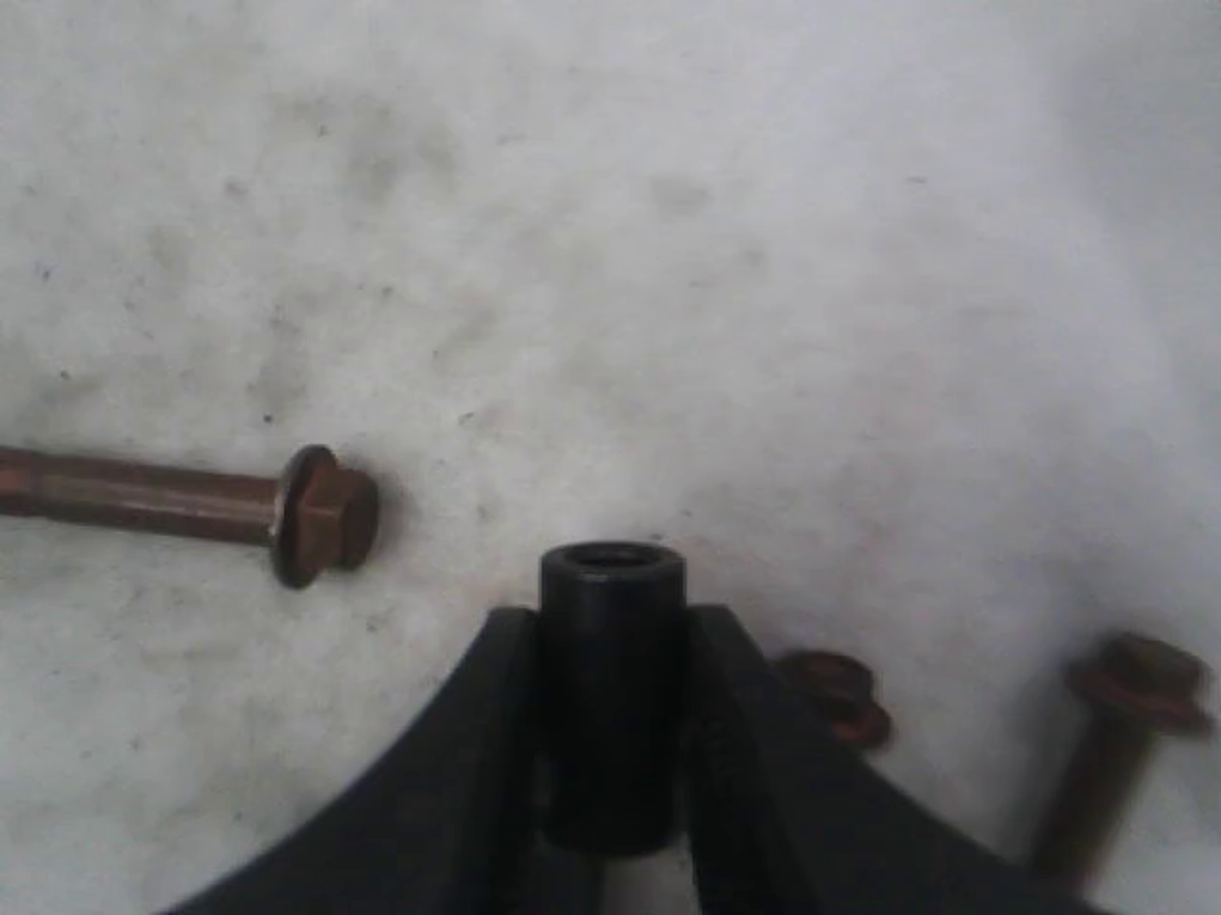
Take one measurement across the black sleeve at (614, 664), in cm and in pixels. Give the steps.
True size ≈ 3.6 cm
Endpoints: (614, 542), (614, 856)
Size in the image = 856 - 542 = 314 px
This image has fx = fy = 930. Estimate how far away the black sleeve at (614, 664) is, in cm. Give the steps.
Distance from the camera = focal length * true size / size in the image = 930 * 3.6 / 314 = 10.7 cm
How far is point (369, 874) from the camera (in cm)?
6.4
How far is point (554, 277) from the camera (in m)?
0.137
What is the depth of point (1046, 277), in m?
0.137
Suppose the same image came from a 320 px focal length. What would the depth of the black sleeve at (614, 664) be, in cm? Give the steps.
Distance from the camera = focal length * true size / size in the image = 320 * 3.6 / 314 = 3.7 cm
